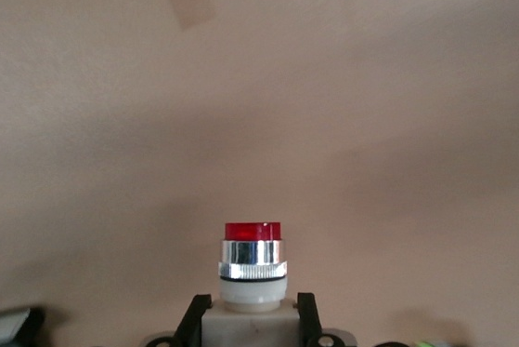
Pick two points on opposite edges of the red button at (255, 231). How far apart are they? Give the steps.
Real span: about 2.3 cm
Endpoints: (226, 231), (279, 231)
Apparent span = 279 - 226 = 53 px
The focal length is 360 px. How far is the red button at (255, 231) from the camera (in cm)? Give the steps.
Distance from the camera = focal length * real span / apparent span = 360 * 2.3 / 53 = 15.6 cm
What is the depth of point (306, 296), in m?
0.154
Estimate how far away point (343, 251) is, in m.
0.276
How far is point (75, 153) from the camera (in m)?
0.243
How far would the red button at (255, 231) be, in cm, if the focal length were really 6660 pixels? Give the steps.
Distance from the camera = focal length * real span / apparent span = 6660 * 2.3 / 53 = 289.0 cm
